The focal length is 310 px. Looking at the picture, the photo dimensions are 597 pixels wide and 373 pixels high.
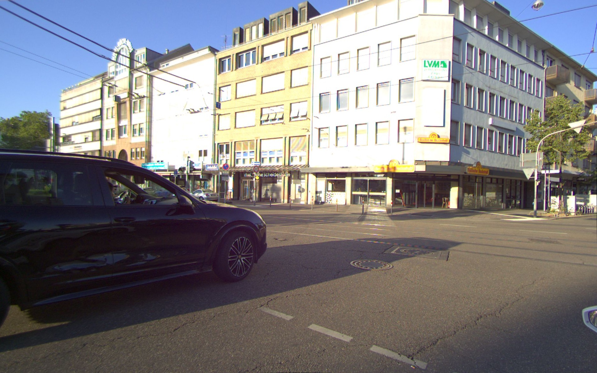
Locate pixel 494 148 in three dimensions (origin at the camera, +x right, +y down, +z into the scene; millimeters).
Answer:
(17253, -3430, 27227)

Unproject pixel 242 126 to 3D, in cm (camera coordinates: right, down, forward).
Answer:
(-625, -652, 3309)

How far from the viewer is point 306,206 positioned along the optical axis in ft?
78.0

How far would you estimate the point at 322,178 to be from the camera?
27.6 meters

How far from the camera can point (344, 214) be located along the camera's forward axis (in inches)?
658

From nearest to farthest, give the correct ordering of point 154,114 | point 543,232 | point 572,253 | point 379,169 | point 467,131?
point 572,253, point 543,232, point 379,169, point 467,131, point 154,114

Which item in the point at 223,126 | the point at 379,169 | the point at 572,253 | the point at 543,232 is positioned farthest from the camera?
the point at 223,126

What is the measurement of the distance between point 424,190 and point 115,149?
44.6 metres

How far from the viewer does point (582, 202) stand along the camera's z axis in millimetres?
28718

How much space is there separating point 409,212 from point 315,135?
37.8 feet

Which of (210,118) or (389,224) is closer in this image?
(389,224)

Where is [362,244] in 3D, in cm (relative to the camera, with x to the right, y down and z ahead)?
(155, 135, 769)

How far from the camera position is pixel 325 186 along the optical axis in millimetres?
27390

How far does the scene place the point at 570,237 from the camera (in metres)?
9.95

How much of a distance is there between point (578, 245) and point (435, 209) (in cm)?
1340

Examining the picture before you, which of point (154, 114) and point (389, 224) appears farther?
point (154, 114)

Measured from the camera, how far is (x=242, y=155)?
33.5 m

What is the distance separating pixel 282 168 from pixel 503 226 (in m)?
19.5

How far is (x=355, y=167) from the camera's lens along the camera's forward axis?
2396cm

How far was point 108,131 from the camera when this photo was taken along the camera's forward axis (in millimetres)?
49021

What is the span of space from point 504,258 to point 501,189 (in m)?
25.7

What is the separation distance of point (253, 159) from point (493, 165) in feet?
74.3
